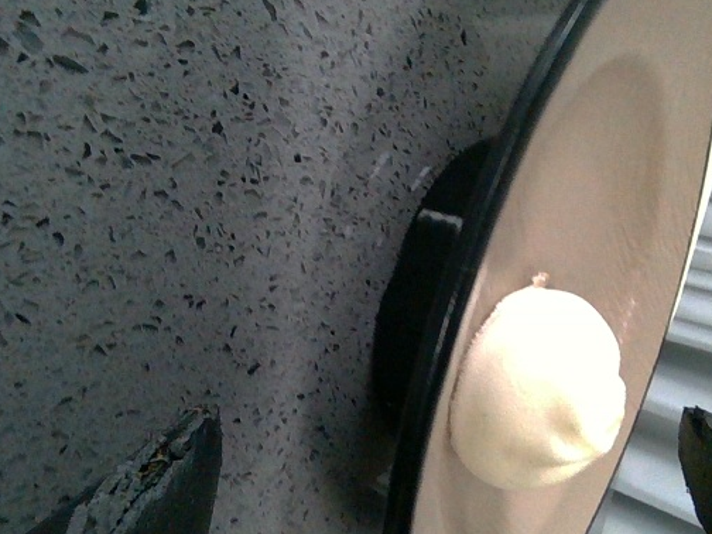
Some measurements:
Question: Compare the depth of the plate near x=605, y=164 and the bun near x=541, y=383. Which is farther?
Answer: The plate is the more distant one.

Question: distance camera the spot at pixel x=62, y=533
No need to be exact.
Answer: The camera is 3 inches from the spot at pixel x=62, y=533.

Question: How far back from the lens is the spot at pixel x=360, y=360? No need to be exact.
Answer: Roughly 6 inches.

Question: Which one is closer up, the spot at pixel x=78, y=184 or the spot at pixel x=697, y=297?
Answer: Closer: the spot at pixel x=78, y=184

Question: Camera-to-spot at pixel x=685, y=348 range? No need to be exact.
Answer: Roughly 22 inches from the viewpoint.

Question: Depth-wise, which is further back, the spot at pixel x=119, y=301 or the spot at pixel x=331, y=408?
Answer: It would be the spot at pixel x=331, y=408.

Question: Compute the norm of the vector from the plate near x=605, y=164 to the bun near x=541, y=383. No need to be exact.
Answer: Around 4 inches, point to point.

